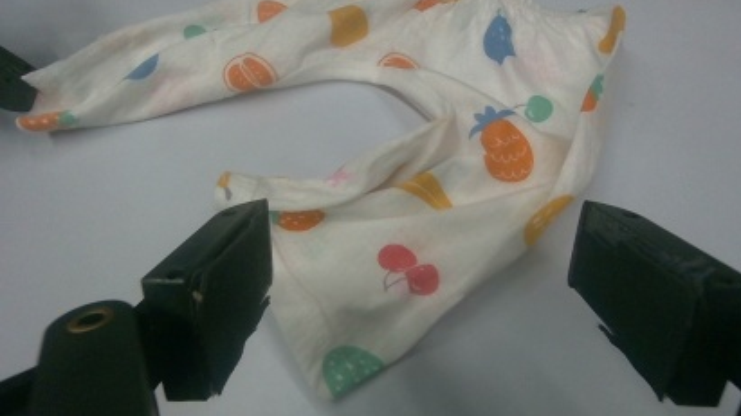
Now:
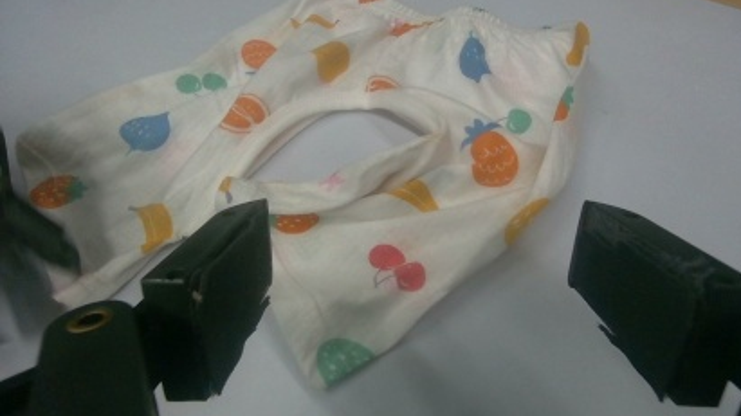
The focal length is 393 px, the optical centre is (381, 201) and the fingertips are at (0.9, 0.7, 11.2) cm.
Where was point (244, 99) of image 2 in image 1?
[251, 61]
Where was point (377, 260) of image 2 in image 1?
[387, 261]
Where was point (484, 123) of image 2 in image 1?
[496, 110]
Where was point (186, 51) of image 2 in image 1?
out of view
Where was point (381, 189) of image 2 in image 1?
[390, 183]
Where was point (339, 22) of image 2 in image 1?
out of view
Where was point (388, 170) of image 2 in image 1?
[396, 161]
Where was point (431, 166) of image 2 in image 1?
[441, 157]
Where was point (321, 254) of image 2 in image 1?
[327, 254]
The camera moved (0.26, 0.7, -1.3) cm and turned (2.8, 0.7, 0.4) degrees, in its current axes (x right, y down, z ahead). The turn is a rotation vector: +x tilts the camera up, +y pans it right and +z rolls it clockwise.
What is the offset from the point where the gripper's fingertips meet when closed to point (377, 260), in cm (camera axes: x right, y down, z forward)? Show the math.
Match in image 1: (387, 261)
Lens distortion: small
Corrected for the turn = (387, 261) rotated by (-2.8, -0.7, -0.4) degrees = (383, 281)
Disparity in y = 281 − 260 = 21 px
Pixels from centre = 281 − 201 = 80 px
Depth = (focal length × move down − pixels from centre × move ahead) ÷ disparity = (393 × 0.7 − 80 × (-1.3)) ÷ 21 = (275.1 − (-104)) ÷ 21 = 379.1 ÷ 21 = 18.1 cm
Right of the camera = (x − centre x) × depth ÷ focal length = (377 − 381) × 18.1 ÷ 393 = -0.2 cm
Down from the camera = (y − centre y) × depth ÷ focal length = (260 − 201) × 18.1 ÷ 393 = 2.7 cm
From the fingertips = (right, down, depth) − fingertips = (-0.2, 2.7, 18.1) − (0.9, 0.7, 11.2) = (-1.1, 2.0, 6.9) cm
Is that point where the fingertips would close? no
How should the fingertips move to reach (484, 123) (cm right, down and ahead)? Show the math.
Match in image 1: (496, 110)
Lens distortion: small
Corrected for the turn = (496, 110) rotated by (-2.8, -0.7, -0.4) degrees = (489, 130)
Disparity in y = 130 − 123 = 7 px, too small to triangulate
Depth by eye ≈ 21.3 cm
Right of the camera = (x − centre x) × depth ÷ focal length = (484 − 381) × 21.3 ÷ 393 = 5.6 cm
Down from the camera = (y − centre y) × depth ÷ focal length = (123 − 201) × 21.3 ÷ 393 = -4.2 cm
From the fingertips = (right, down, depth) − fingertips = (5.6, -4.2, 21.3) − (0.9, 0.7, 11.2) = (4.7, -4.9, 10.1) cm
Is that point where the fingertips would close? no
